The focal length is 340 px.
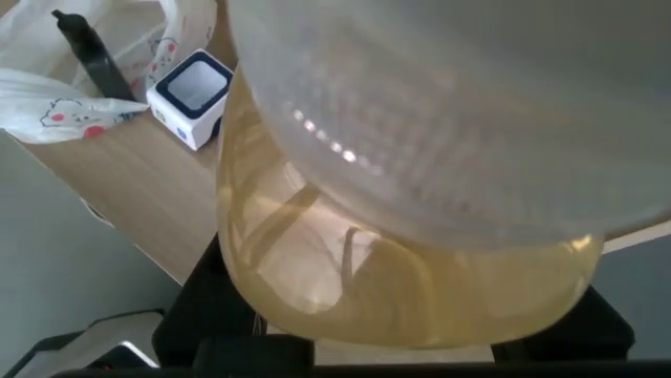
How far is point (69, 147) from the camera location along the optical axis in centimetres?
47.8

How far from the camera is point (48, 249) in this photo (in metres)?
1.070

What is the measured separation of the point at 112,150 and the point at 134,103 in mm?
75

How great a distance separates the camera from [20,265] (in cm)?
104.1

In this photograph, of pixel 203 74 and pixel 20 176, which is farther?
pixel 20 176

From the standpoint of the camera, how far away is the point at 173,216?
0.456 meters

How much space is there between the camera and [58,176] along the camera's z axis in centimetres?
45.7

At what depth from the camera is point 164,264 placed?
1.402 ft

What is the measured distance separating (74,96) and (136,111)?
0.241 ft

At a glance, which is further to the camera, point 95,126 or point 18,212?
point 18,212

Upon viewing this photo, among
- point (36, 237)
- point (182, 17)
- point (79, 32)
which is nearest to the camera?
point (79, 32)

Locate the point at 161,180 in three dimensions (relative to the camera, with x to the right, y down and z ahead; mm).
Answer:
(-239, -10, 476)

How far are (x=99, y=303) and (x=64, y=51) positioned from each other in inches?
31.44

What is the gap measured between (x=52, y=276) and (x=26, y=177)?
1.247 feet

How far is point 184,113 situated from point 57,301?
936 mm

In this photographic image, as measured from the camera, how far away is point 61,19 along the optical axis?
40.7 centimetres

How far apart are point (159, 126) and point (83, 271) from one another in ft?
2.701

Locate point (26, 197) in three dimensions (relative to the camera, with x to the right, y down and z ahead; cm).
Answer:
(-102.3, 3.7, 113.3)

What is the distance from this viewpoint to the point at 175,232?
1.466ft

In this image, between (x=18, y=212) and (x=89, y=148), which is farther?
(x=18, y=212)

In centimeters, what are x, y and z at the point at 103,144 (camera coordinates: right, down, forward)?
(-33.0, -6.1, 48.8)

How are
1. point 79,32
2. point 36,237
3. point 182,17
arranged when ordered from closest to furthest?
point 79,32 → point 182,17 → point 36,237

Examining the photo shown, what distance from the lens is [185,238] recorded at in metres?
0.445
